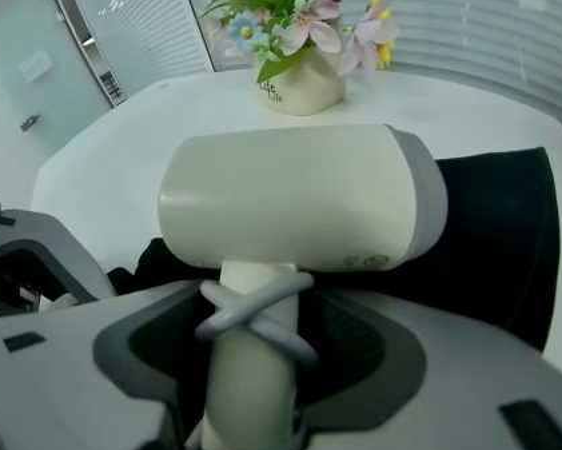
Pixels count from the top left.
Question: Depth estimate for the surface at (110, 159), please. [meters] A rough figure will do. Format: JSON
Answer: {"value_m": 0.27}

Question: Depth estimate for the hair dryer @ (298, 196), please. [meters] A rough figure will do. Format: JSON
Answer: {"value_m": 0.07}

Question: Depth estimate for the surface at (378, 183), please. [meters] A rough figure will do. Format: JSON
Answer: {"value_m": 0.07}

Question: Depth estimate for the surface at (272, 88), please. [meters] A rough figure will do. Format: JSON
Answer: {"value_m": 0.21}

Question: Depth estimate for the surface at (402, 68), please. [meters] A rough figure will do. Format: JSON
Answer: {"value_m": 0.27}

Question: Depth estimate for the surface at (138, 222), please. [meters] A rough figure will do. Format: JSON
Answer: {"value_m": 0.18}

